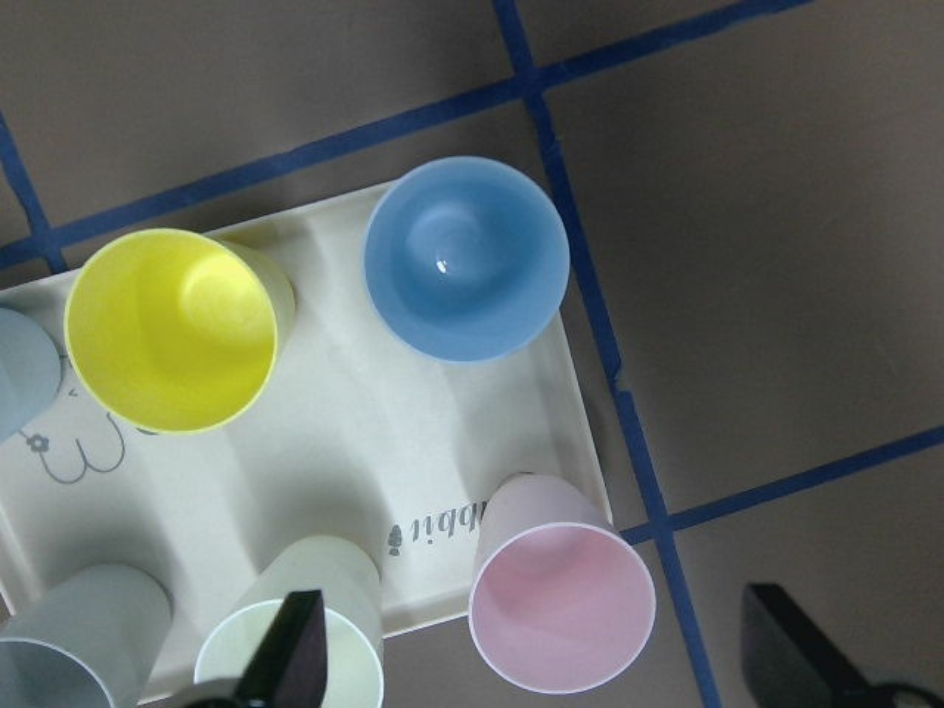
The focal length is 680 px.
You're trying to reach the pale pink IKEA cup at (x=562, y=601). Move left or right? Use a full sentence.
Relative to my fingers, the pale pink IKEA cup at (x=562, y=601) is on my right.
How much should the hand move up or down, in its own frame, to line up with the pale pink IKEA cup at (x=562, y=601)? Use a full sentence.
The TCP, moving up or down in gripper coordinates to center on the pale pink IKEA cup at (x=562, y=601), needs to go 8.2 cm down.
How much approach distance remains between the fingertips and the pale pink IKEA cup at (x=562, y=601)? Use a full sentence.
The axial distance from the jaws to the pale pink IKEA cup at (x=562, y=601) is 16.8 cm.
